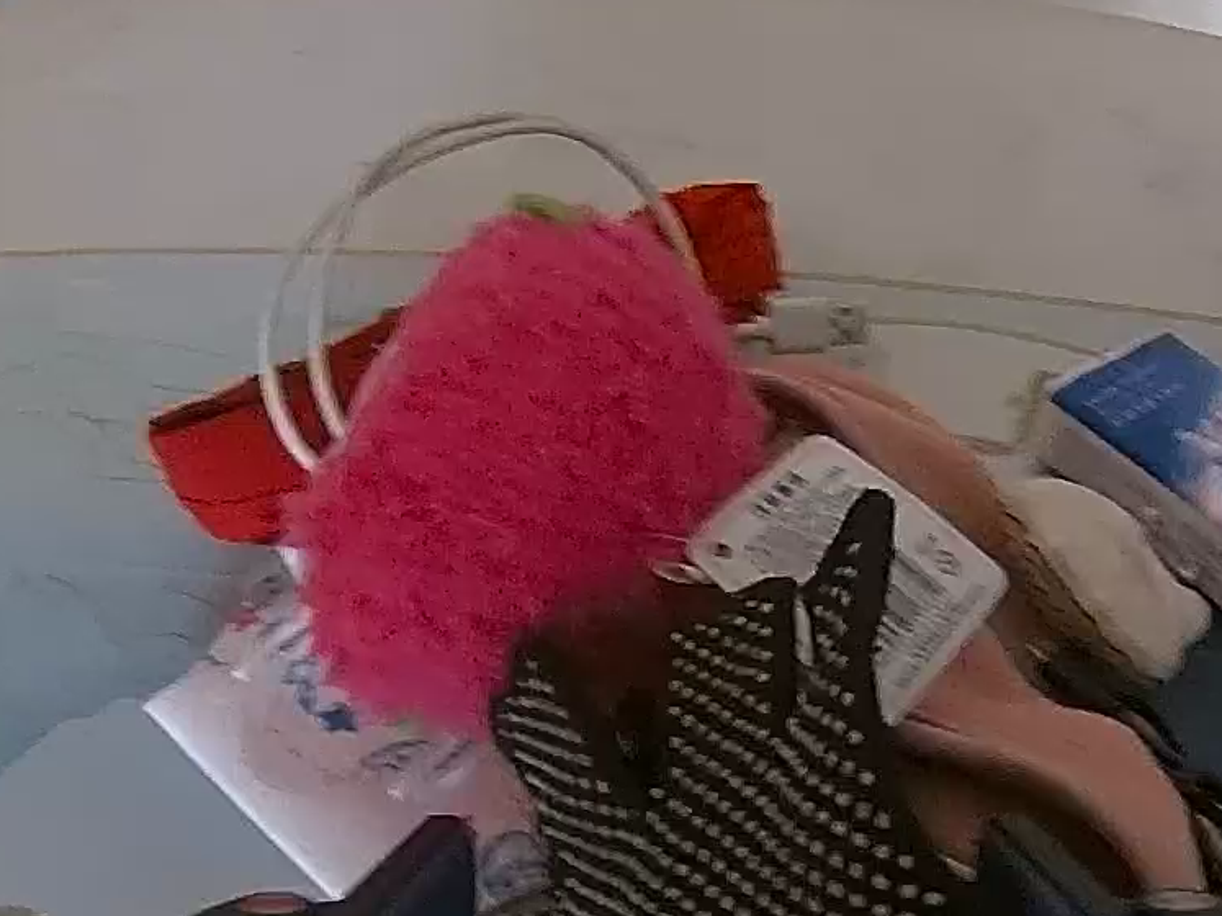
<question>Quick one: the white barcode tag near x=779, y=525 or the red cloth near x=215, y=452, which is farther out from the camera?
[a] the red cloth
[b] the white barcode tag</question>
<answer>[a] the red cloth</answer>
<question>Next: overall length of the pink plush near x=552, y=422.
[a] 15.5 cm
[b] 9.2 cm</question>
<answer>[b] 9.2 cm</answer>
